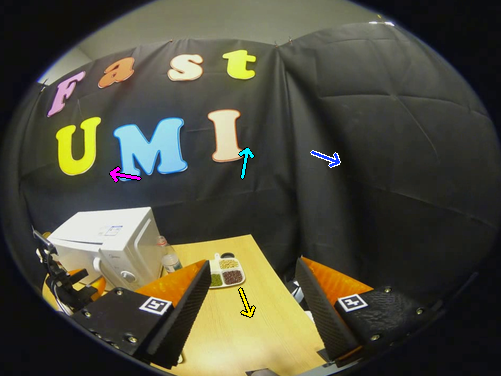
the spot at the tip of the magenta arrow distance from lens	61.5 centimeters
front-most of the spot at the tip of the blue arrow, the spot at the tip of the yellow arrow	The spot at the tip of the yellow arrow
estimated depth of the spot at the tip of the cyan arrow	83.5 centimeters
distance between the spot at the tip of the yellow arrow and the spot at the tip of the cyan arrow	78.8 centimeters
